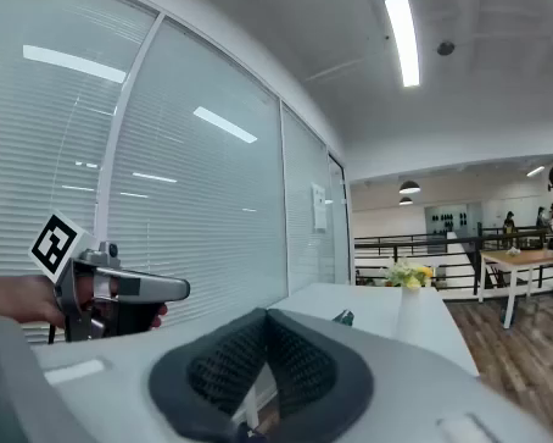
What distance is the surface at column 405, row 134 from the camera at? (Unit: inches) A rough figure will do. 105
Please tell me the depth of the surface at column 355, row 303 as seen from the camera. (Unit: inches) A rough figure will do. 42
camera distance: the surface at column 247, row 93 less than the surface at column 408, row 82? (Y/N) Y
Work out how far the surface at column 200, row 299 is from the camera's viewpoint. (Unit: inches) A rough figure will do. 30
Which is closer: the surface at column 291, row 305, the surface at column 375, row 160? surface at column 291, row 305
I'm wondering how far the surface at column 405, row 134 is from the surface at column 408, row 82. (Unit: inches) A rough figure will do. 47
